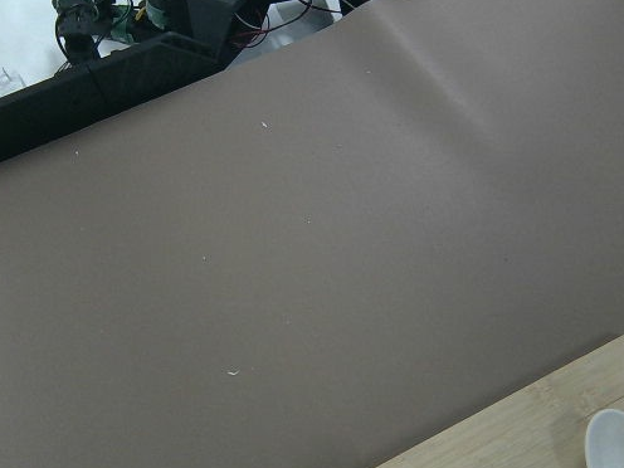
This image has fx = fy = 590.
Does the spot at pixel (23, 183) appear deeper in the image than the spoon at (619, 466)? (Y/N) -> Y.
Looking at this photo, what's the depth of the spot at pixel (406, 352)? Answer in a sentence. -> The spot at pixel (406, 352) sits 0.413 meters from the camera.
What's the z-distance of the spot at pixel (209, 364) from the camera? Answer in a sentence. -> The depth of the spot at pixel (209, 364) is 0.416 meters.
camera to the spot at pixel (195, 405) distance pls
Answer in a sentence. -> Relative to the camera, the spot at pixel (195, 405) sits at a depth of 0.402 meters.
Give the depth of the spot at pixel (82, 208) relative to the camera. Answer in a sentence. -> The z-distance from the camera to the spot at pixel (82, 208) is 0.484 meters.
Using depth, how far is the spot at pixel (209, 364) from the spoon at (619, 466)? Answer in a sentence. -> The estimated distance from the spoon at (619, 466) to the spot at pixel (209, 364) is 0.271 meters.
